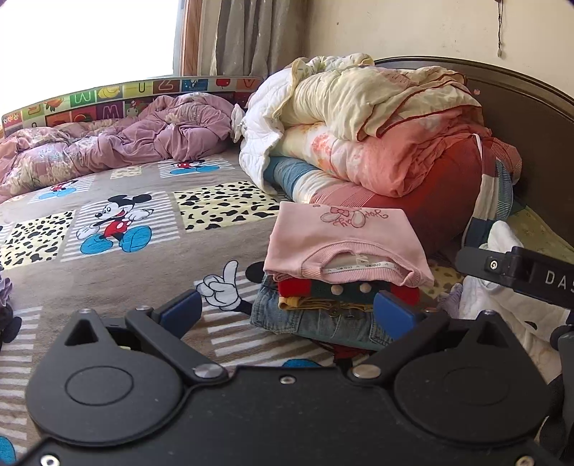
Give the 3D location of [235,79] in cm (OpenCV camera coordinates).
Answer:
(-32.2, -93.4, 143.4)

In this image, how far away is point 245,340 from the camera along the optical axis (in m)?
0.343

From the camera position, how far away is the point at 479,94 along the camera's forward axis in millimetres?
658

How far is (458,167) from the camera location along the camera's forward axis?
47.0 centimetres

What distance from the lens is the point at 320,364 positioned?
0.313 metres

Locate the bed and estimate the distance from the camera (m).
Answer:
(144, 258), 0.480 m

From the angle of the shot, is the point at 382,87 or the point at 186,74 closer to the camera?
the point at 382,87

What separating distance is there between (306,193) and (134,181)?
0.655m

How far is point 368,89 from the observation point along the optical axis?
0.499m

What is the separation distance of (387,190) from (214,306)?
14.58 inches

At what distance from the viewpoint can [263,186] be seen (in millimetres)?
797

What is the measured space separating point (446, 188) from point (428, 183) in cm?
4.3

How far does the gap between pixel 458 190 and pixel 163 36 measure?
175.6 centimetres

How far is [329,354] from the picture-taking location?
1.084ft

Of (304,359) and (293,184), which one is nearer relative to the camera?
(304,359)

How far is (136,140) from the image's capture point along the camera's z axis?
1086 millimetres

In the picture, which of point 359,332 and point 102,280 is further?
point 102,280

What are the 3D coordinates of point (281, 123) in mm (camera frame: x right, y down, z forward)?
(-21, -328, 773)
